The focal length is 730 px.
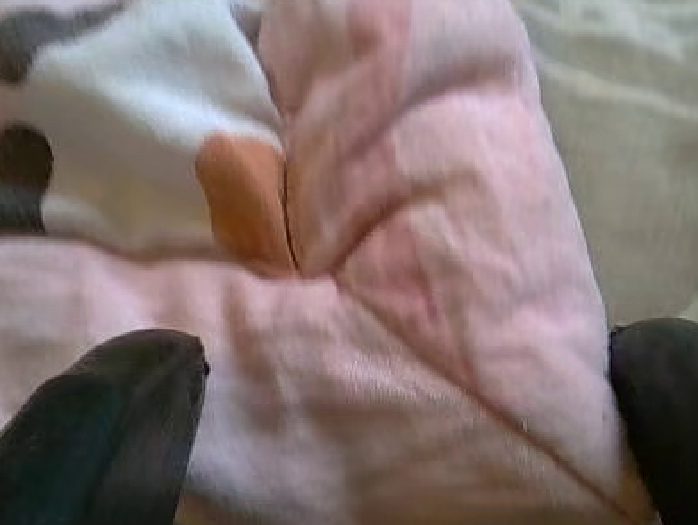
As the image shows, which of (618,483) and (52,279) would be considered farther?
(52,279)

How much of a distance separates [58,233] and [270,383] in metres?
0.045

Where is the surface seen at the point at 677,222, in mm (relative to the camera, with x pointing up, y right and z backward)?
(7, 57, -121)

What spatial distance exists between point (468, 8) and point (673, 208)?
0.162 feet

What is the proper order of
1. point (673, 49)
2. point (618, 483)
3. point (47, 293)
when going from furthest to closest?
point (673, 49) > point (47, 293) > point (618, 483)

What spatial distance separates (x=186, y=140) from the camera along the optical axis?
0.389ft

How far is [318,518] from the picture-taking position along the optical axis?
3.92 inches

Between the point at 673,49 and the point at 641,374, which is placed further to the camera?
the point at 673,49

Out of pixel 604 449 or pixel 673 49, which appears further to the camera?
pixel 673 49

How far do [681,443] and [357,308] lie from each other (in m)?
0.046

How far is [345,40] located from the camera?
12.2 centimetres

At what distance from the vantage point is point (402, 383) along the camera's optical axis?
97 millimetres

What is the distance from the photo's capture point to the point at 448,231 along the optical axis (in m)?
0.105

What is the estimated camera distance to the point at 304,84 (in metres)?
0.121

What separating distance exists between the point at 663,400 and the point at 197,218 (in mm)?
74

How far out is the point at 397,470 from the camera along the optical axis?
0.096m

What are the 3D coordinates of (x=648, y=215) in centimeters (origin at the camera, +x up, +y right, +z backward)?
(0.8, 5.2, -12.1)

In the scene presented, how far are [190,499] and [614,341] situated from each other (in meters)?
0.066

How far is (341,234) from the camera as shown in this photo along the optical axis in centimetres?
10.9

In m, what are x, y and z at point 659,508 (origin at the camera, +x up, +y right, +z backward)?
(-0.032, 0.040, -0.088)

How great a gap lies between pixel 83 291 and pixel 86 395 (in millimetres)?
41

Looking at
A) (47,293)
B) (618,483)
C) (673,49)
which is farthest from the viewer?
(673,49)

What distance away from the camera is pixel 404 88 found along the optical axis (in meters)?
0.116
